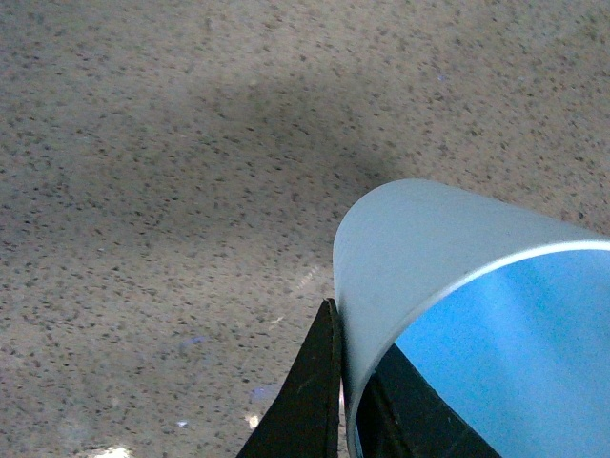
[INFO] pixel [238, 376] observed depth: 0.18 metres
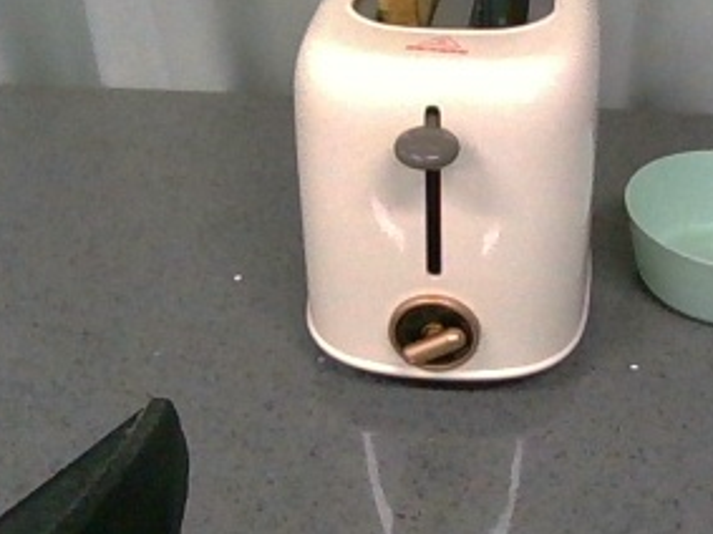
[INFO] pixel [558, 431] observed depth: 0.44 metres
